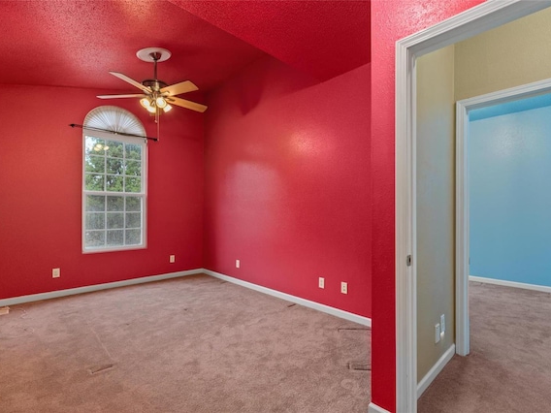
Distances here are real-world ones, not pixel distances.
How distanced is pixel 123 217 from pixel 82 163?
951mm

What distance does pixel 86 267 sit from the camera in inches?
173

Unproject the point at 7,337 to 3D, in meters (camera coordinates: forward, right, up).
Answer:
(2.87, -2.47, -1.21)

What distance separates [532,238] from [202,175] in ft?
17.7

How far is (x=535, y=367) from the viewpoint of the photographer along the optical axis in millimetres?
2258

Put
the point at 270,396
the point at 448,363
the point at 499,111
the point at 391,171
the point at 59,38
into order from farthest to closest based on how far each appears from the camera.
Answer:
the point at 499,111, the point at 59,38, the point at 448,363, the point at 270,396, the point at 391,171

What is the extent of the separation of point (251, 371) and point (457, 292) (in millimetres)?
1740

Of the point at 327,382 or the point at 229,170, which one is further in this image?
the point at 229,170

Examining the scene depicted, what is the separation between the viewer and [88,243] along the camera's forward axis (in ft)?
14.6

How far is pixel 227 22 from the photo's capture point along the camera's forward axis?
7.58 feet

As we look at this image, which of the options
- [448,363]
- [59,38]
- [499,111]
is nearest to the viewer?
[448,363]

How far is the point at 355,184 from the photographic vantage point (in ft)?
10.6

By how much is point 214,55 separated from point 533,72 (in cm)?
316

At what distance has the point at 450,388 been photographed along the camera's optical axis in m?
2.02

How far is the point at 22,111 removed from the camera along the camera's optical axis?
3920mm

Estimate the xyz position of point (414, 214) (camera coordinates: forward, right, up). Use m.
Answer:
(1.60, 0.74, -0.04)

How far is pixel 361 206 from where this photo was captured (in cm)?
317

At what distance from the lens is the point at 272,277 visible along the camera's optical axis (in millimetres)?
4201

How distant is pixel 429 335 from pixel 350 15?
2.35 meters

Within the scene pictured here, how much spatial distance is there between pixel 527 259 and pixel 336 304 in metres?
3.35

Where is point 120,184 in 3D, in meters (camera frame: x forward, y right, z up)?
(4.71, -2.36, 0.33)

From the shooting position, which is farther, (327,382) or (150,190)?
(150,190)

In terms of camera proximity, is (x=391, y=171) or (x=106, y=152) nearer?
(x=391, y=171)
